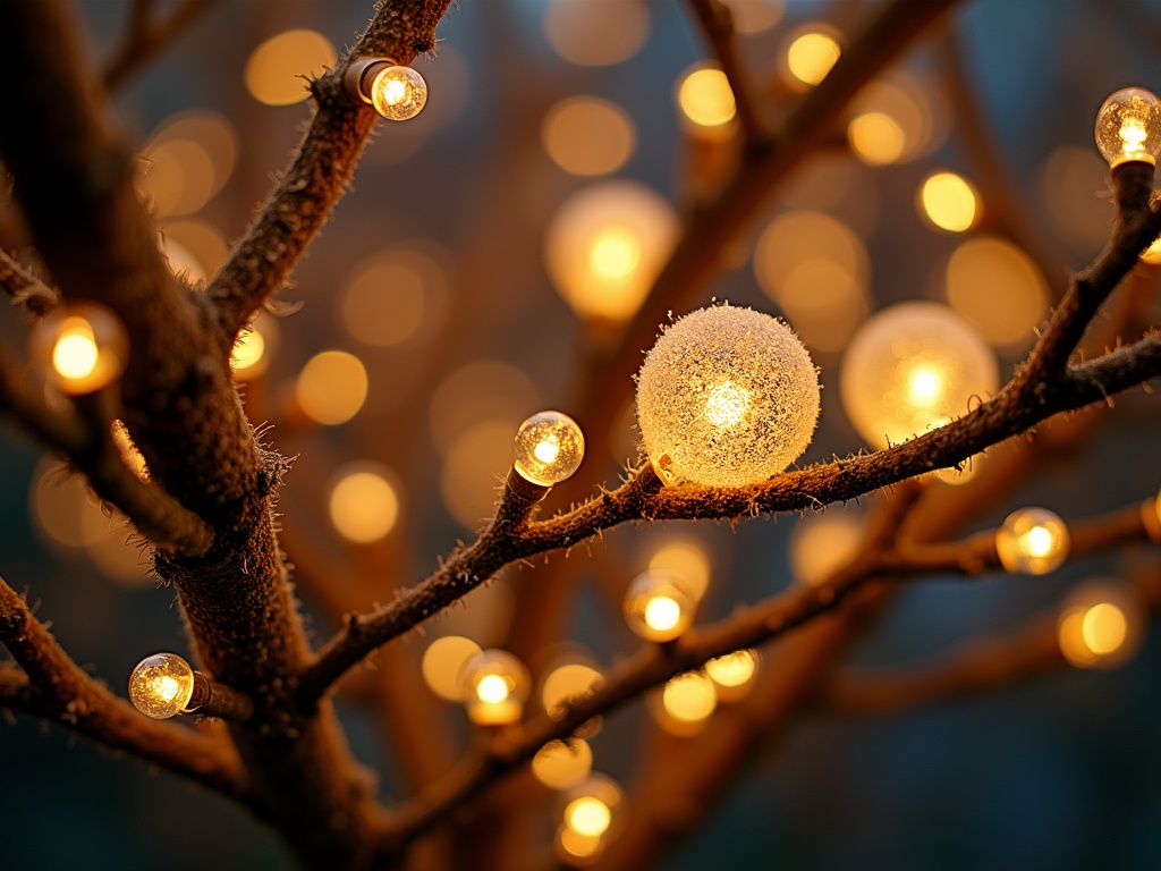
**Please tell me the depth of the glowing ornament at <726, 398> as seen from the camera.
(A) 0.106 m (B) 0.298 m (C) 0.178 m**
B

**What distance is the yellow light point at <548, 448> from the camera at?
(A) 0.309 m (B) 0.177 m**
A

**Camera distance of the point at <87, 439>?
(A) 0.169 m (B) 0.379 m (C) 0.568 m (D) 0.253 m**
D

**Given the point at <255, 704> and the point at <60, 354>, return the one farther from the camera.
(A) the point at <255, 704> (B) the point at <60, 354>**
A

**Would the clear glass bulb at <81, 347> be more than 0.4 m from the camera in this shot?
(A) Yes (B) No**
B

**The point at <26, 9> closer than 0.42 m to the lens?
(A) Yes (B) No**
A

